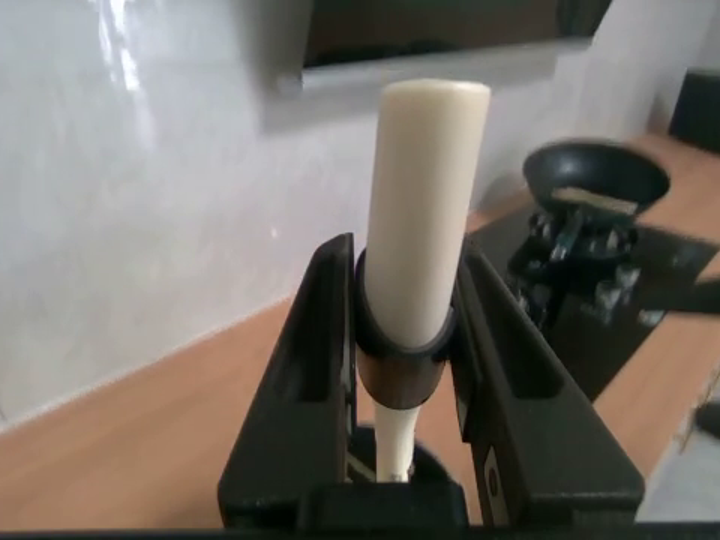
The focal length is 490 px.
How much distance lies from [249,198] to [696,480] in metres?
1.41

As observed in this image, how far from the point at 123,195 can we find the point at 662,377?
2.555 ft

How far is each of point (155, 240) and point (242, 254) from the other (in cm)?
14.3

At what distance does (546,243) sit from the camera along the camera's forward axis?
93.5cm

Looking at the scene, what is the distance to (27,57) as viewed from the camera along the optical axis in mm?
486

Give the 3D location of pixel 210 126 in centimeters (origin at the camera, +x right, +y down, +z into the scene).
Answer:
(-19.9, -19.1, 64.8)

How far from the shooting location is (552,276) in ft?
2.97

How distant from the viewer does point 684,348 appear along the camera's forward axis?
29.95 inches

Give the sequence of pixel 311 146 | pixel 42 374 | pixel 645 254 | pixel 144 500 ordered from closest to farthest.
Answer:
pixel 144 500, pixel 42 374, pixel 311 146, pixel 645 254

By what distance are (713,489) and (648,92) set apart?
4.251 ft

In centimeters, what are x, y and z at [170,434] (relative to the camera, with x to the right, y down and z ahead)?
(-22.6, 19.5, 57.6)

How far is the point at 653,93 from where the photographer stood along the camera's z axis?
68.24 inches

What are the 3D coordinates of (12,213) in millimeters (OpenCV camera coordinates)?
(-378, -61, 526)

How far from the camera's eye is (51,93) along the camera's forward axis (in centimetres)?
51.0

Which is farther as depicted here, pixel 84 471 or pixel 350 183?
pixel 350 183

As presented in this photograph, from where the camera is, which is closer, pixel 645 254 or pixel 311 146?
pixel 311 146

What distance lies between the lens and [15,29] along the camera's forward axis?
0.47 m

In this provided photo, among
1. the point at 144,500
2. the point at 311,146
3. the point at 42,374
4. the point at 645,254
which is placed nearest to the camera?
the point at 144,500

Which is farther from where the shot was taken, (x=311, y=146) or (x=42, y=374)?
(x=311, y=146)

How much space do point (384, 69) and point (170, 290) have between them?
443 millimetres

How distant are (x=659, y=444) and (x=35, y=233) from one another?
2.557ft

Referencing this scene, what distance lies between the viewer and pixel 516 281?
867 mm

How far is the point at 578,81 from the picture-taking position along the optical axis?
1.33 metres
